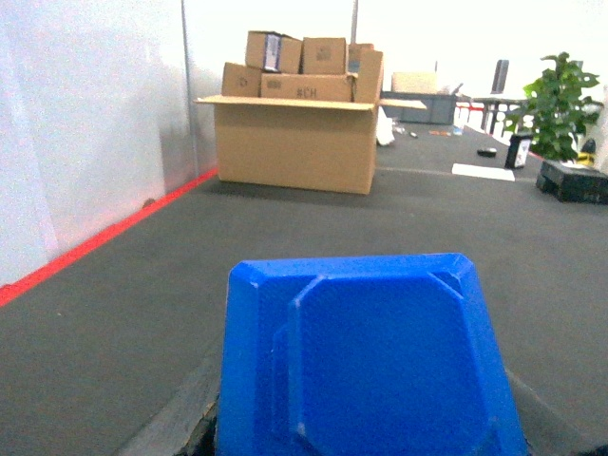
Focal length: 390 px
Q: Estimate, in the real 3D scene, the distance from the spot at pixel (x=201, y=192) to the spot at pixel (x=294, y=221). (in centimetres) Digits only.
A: 34
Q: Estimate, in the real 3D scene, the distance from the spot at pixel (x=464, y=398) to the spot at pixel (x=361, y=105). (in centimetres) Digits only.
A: 93
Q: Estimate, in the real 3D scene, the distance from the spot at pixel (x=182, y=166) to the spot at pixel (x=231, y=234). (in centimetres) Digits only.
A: 44
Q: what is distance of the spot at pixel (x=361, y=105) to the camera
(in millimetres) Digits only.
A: 920
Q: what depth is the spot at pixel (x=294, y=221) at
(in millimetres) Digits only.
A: 892
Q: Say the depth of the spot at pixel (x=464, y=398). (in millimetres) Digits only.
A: 61
